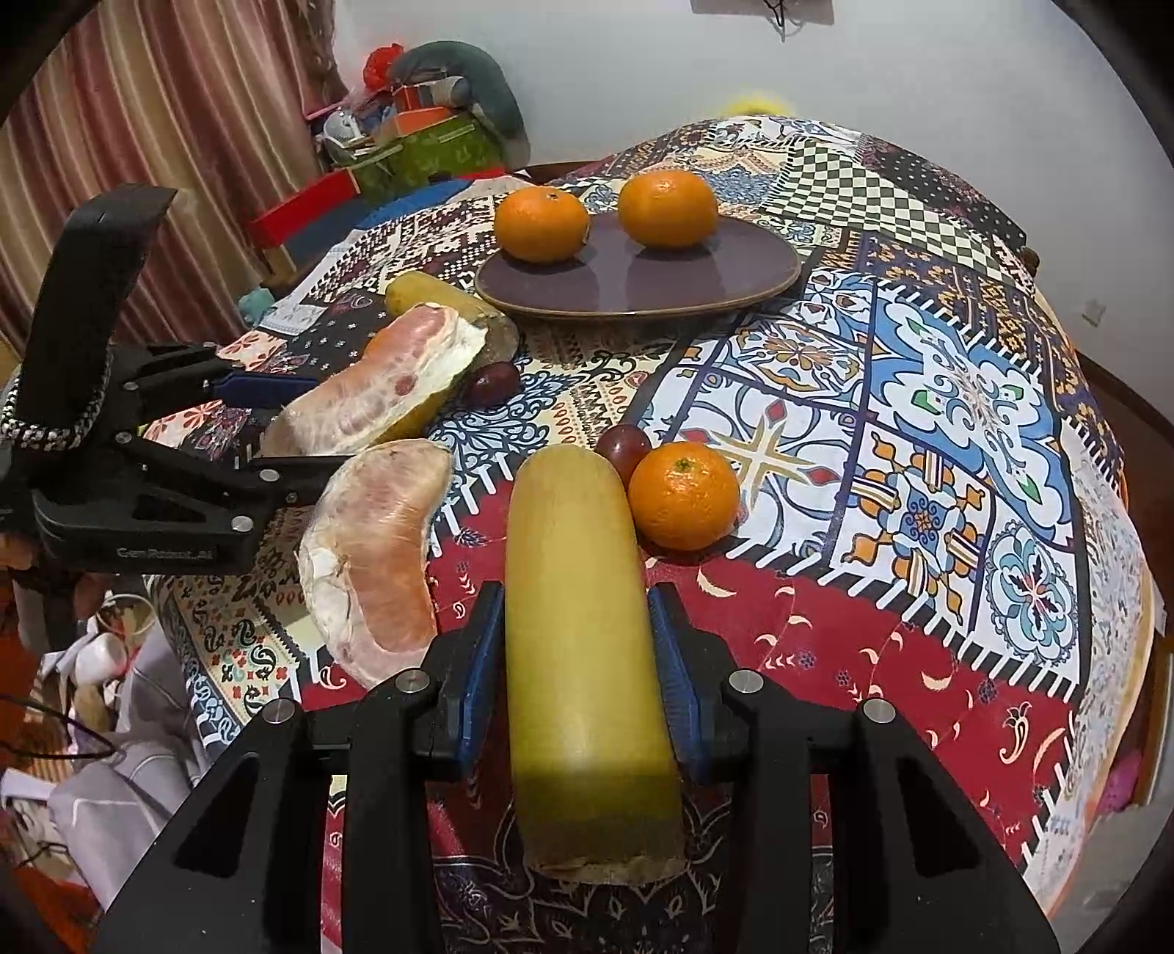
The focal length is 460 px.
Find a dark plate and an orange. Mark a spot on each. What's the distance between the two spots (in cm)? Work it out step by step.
Dark plate: pixel (743, 263), depth ~ 23.3 cm
Orange: pixel (682, 492), depth ~ 12.2 cm
Difference across the image ~ 15.2 cm
Depth difference = 23.3 - 12.2 = 11.1 cm
Total distance = sqrt(difference across the image**2 + depth difference**2) = sqrt(15.2**2 + 11.1**2) = 18.8 cm
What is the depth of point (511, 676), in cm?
9.4
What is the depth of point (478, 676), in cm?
8.1
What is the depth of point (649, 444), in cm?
15.1
